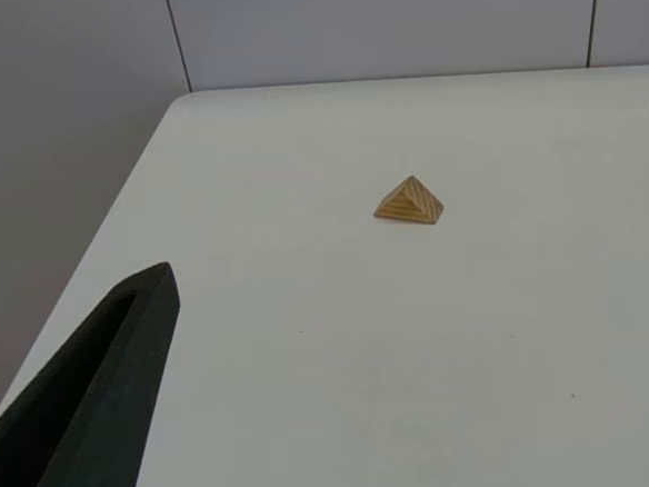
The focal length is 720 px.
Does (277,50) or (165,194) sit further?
(277,50)

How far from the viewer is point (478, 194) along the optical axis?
54.0cm

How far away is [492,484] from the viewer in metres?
0.33

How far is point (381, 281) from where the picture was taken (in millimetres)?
467

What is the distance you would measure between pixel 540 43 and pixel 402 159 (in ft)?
0.72

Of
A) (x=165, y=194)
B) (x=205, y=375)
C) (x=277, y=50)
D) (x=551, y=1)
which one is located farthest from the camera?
(x=277, y=50)

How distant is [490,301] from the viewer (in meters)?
0.44

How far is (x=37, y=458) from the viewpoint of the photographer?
8.7cm

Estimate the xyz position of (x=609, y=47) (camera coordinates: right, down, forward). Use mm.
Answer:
(280, -192, 695)

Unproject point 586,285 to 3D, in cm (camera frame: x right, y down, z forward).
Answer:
(16.6, 2.6, 43.8)

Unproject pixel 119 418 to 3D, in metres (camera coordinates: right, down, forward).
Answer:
(-0.026, 0.022, 0.093)

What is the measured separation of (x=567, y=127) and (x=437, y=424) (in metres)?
0.35

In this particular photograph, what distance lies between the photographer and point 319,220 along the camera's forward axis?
535 millimetres

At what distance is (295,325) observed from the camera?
1.452ft

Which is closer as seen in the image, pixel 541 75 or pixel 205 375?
pixel 205 375

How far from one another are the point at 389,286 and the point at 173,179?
0.23 m

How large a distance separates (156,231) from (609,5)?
18.35 inches

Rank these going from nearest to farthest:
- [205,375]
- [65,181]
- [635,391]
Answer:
1. [635,391]
2. [205,375]
3. [65,181]

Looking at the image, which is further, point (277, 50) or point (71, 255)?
point (71, 255)

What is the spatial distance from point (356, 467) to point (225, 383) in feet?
0.33

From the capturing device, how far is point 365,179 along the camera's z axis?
57.6 cm

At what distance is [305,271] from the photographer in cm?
48.7

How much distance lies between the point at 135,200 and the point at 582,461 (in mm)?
401
